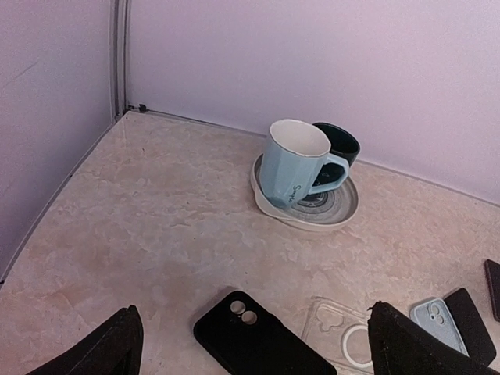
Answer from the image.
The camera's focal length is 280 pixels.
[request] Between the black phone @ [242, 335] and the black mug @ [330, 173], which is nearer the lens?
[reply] the black phone
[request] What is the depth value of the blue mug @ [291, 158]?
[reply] 32.5 cm
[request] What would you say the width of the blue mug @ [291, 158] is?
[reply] 10.2 cm
